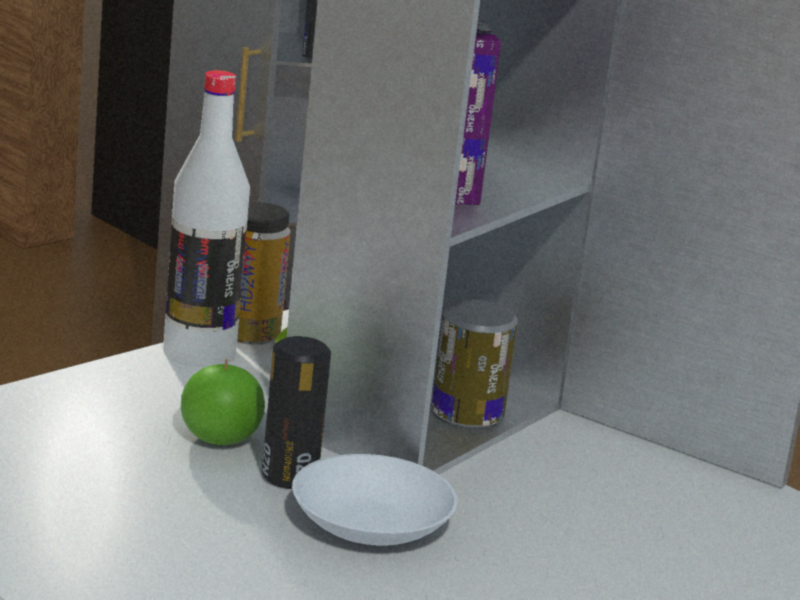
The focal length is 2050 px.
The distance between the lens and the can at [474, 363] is two hundred centimetres.
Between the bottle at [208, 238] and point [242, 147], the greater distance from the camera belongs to point [242, 147].
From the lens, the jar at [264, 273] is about two hundred fourteen centimetres away.
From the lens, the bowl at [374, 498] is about one hundred eighty-eight centimetres away.
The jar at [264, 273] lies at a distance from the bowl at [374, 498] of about thirty-six centimetres.
